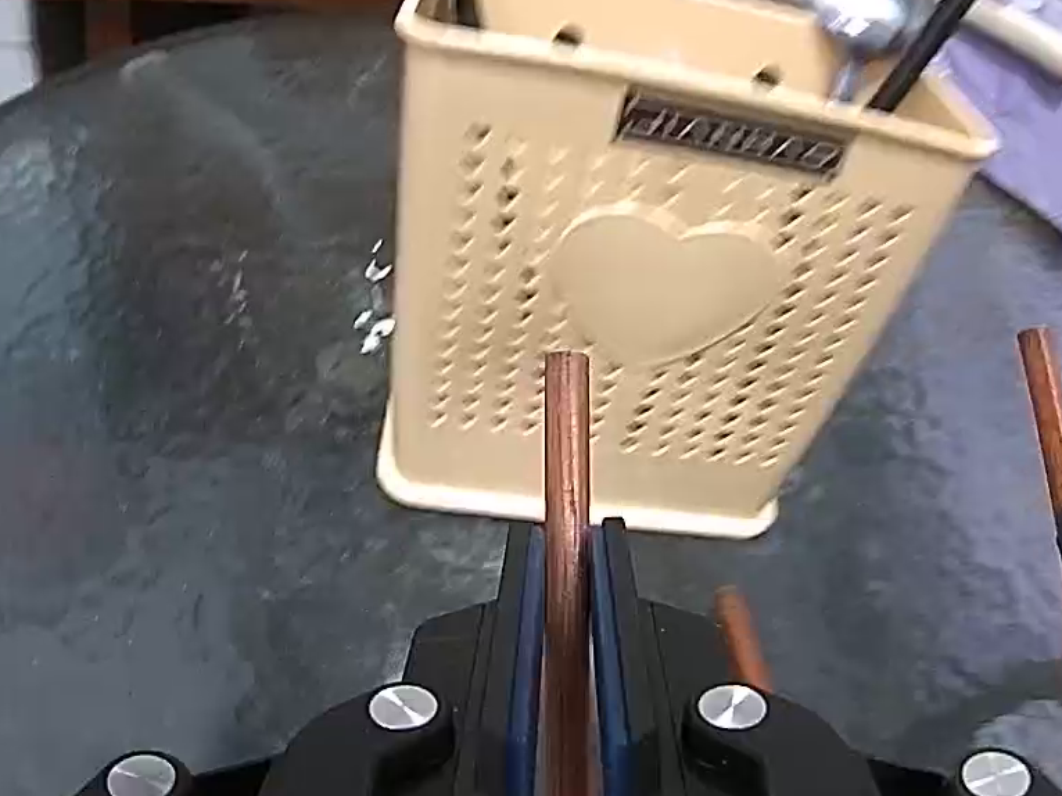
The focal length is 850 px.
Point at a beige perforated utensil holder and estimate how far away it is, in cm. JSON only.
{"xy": [630, 176], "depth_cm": 18.8}
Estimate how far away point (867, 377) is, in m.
0.365
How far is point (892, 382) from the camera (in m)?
0.367
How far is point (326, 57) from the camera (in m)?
0.509
